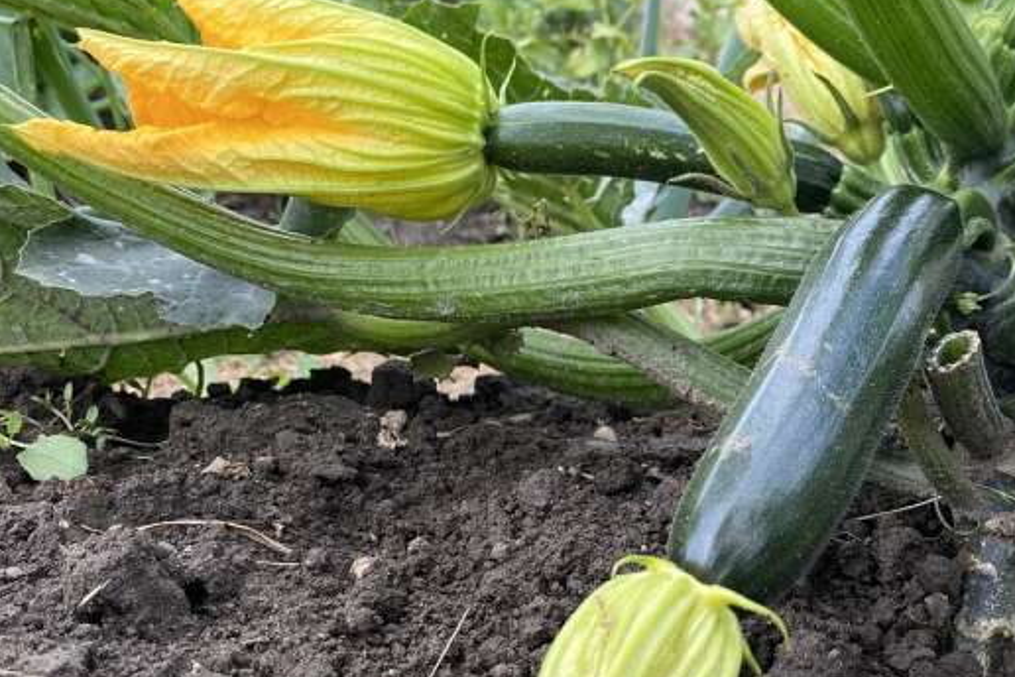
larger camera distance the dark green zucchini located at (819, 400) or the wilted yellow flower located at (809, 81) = wilted yellow flower
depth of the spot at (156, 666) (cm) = 80.8
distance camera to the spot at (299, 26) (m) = 0.847
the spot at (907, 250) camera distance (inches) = 33.0
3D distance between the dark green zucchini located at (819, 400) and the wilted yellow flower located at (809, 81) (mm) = 280
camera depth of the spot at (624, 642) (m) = 0.715
